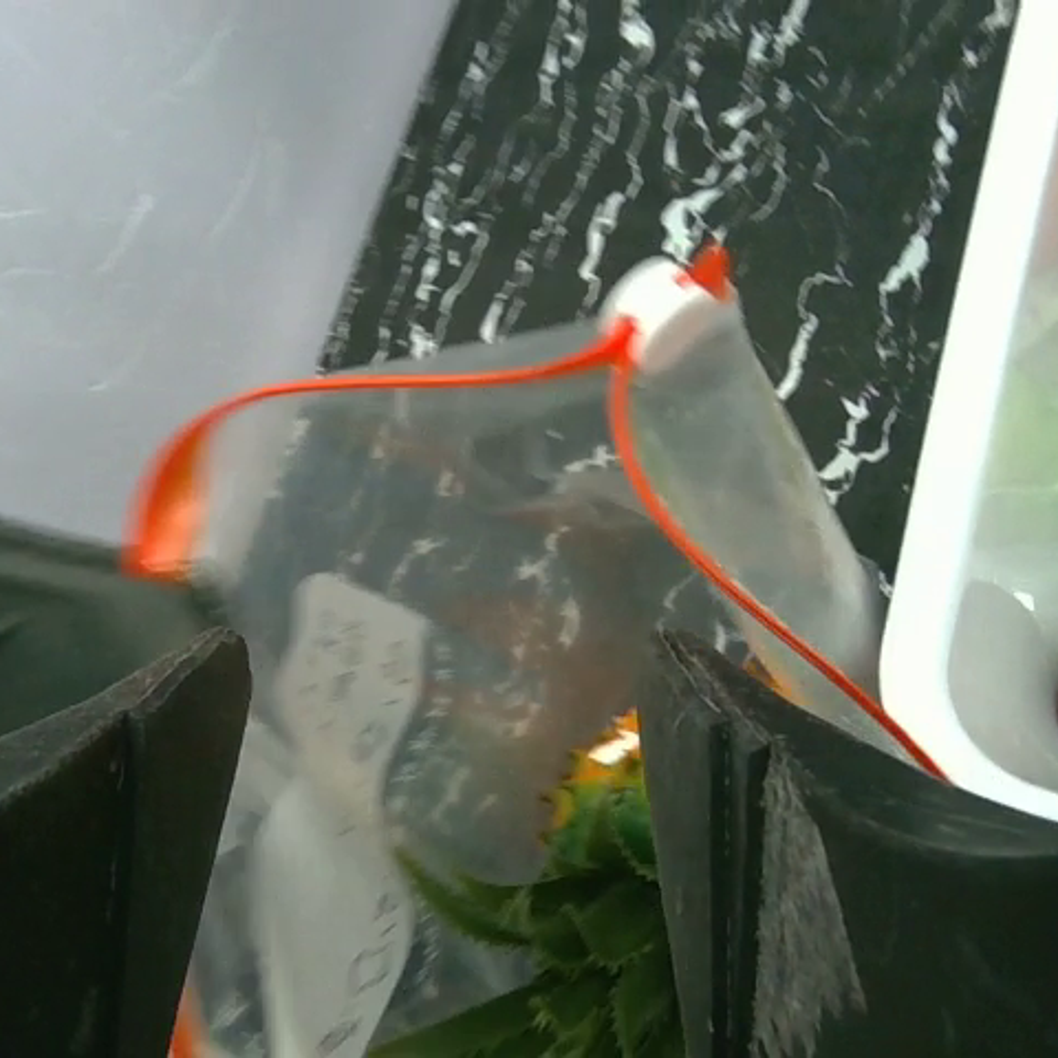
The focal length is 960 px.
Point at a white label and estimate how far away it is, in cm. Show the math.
Pixel: (331, 913)
Edge pixels: (254, 919), (413, 919)
Apparent size = 413 − 254 = 159 px
True size ≈ 6.4 cm
Distance = focal length × true size ÷ apparent size = 960 × 6.4 ÷ 159 = 38.6 cm
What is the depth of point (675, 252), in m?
0.503
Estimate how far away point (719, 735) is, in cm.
10.0
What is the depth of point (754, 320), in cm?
46.5
